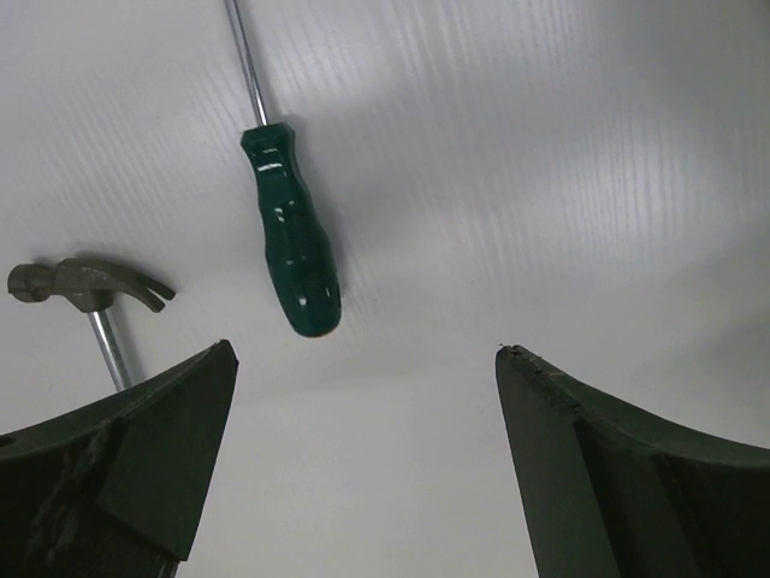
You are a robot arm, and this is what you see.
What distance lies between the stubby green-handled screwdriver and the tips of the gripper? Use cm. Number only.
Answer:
5.7
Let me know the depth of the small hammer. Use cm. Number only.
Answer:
19.8
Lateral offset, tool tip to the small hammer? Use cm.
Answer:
left: 12.0
